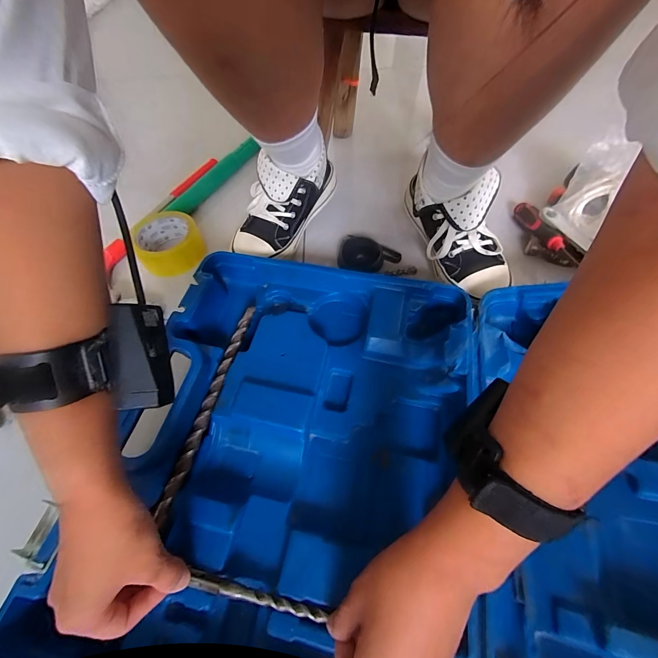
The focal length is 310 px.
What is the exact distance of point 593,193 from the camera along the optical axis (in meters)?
0.473

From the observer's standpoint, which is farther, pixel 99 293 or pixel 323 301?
pixel 323 301

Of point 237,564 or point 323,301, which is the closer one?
point 237,564

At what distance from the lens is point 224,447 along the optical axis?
1.132ft

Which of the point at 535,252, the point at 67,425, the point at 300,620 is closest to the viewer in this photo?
the point at 67,425

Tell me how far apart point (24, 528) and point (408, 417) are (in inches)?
17.49

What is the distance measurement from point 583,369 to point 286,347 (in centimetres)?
29.7

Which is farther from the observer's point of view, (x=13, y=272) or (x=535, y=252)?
(x=535, y=252)

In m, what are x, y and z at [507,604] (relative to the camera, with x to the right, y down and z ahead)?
(0.135, 0.207, 0.235)

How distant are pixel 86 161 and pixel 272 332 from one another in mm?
254

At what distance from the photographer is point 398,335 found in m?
0.379

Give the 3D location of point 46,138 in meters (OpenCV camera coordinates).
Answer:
(-0.140, -0.094, 0.155)

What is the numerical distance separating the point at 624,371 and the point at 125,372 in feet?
0.860

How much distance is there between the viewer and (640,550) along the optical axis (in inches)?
9.61

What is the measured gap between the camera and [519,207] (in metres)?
0.522

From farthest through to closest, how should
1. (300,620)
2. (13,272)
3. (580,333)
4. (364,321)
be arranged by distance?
(364,321) → (300,620) → (13,272) → (580,333)

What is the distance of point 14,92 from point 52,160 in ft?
0.097

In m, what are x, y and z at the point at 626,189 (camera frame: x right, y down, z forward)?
(0.145, -0.068, 0.153)

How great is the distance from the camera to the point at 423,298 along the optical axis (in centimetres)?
41.6

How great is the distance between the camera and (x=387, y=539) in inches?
11.54

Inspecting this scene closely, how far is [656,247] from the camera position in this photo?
12.8 cm

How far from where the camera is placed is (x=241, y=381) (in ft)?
1.180

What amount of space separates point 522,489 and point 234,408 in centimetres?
27.1
